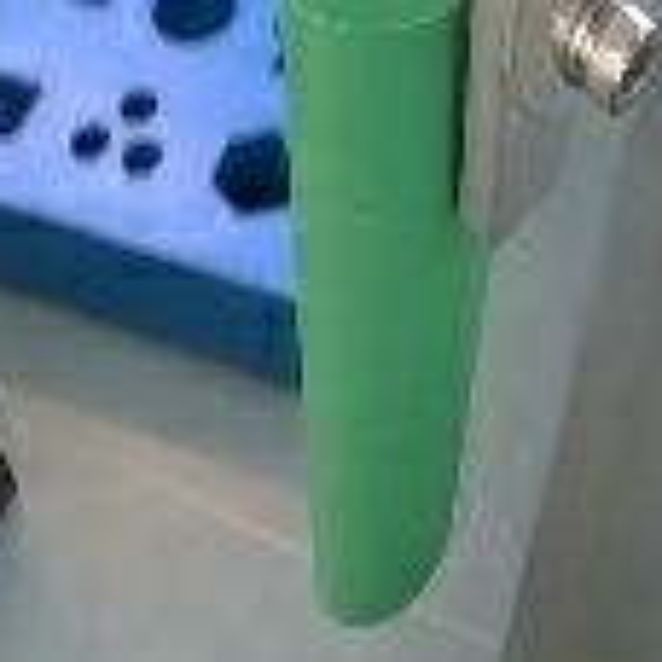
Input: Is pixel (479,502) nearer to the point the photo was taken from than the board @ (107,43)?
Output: Yep.
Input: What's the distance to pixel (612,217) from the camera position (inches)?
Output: 17.8 inches.
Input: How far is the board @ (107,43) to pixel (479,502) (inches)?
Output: 9.7 inches.
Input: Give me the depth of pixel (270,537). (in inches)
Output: 14.9 inches.
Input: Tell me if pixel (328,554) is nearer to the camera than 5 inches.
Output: Nope.
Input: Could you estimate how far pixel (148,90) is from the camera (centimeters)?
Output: 43.6 centimeters.
